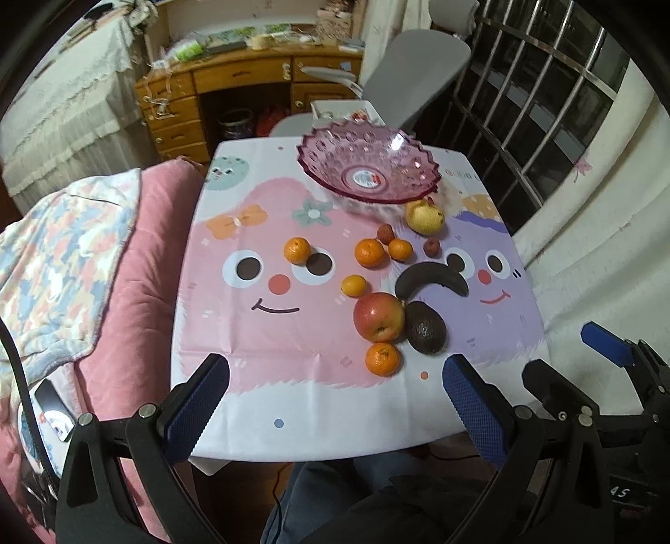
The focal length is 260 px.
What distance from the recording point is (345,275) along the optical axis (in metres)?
0.397

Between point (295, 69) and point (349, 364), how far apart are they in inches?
49.64

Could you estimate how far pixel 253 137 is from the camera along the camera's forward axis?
139.9 cm

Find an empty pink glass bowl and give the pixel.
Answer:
(371, 168)

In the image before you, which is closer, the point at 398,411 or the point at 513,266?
the point at 398,411

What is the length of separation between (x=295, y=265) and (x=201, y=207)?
0.757ft

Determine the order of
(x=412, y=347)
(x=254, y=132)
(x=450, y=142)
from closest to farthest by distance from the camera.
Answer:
(x=412, y=347)
(x=450, y=142)
(x=254, y=132)

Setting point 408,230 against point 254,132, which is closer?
point 408,230

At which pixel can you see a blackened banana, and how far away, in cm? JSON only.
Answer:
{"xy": [431, 279], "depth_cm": 39.1}

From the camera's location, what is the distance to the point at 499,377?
34.2 centimetres

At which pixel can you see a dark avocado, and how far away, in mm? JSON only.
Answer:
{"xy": [426, 327], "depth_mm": 323}

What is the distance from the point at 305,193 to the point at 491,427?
47.0cm

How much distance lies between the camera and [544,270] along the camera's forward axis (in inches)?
16.14

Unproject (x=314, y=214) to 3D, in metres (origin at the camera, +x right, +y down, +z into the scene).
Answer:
(-0.034, -0.124, 0.446)

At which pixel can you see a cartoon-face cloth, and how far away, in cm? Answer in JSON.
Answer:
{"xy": [268, 310], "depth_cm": 36.2}

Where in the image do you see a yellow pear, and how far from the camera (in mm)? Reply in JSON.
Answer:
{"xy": [424, 216], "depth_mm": 403}

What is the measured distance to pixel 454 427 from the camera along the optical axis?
305 mm

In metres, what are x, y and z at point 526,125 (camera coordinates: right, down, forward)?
(0.522, -0.429, 0.447)

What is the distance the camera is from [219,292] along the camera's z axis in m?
0.366

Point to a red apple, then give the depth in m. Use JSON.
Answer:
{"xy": [379, 316], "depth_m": 0.315}

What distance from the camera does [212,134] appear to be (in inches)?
48.22

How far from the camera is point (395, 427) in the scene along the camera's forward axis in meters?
0.304

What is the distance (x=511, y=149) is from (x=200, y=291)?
2.777 ft
